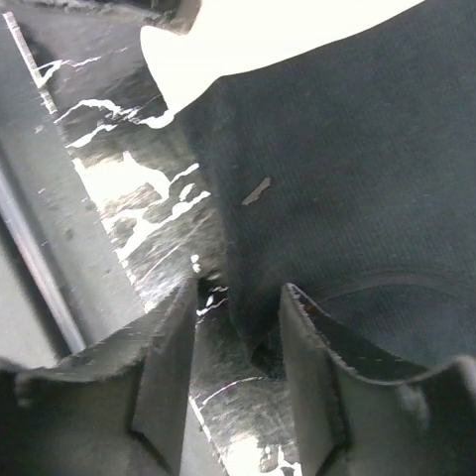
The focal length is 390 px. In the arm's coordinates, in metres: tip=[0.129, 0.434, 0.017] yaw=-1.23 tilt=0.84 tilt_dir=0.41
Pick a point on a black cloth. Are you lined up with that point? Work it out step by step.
Black cloth: at (400, 139)
Spot straight below the gripper: (236, 290)
Error right in the image ≈ 0.063 m
Error up in the image ≈ 0.058 m
Image right, in the arm's axes = (cos(yaw), sin(yaw)) = (cos(-1.23), sin(-1.23)) = (0.334, -0.942)
Image up, in the arm's axes = (-sin(yaw), cos(yaw)) = (0.942, 0.334)
Move = error right · image right + error up · image up = 0.063 · (0.334, -0.942) + 0.058 · (0.942, 0.334) = (0.076, -0.040) m
Target = tip + move = (0.129, 0.434) + (0.076, -0.040) = (0.205, 0.394) m
Distance to move = √(0.076² + (-0.040)²) = 0.086 m
Lined up (within 0.02 m)? 0.086 ≥ 0.02, so no
